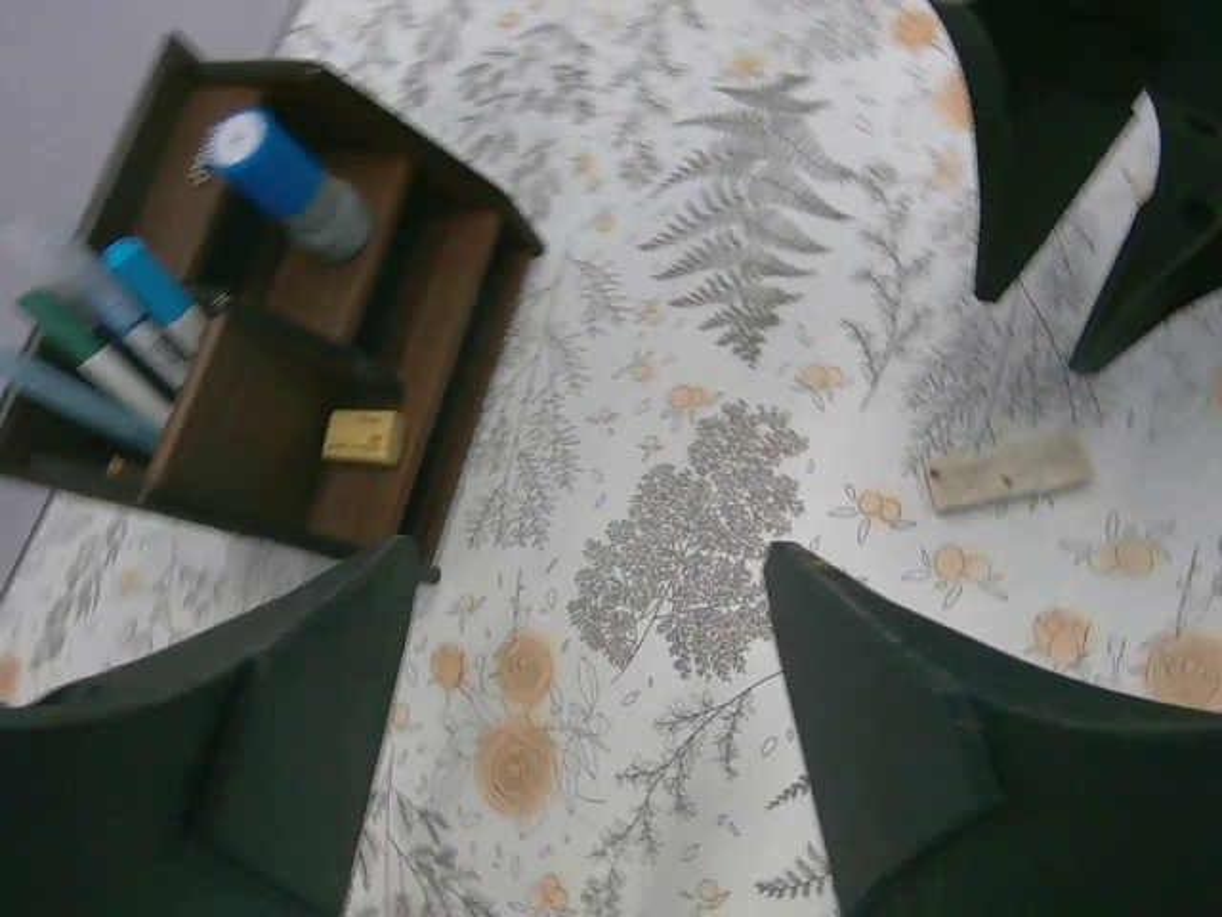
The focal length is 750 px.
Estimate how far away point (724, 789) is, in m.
0.292
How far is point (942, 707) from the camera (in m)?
0.076
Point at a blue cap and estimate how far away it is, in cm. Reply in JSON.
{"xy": [252, 151], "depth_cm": 26.8}
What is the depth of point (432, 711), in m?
0.345
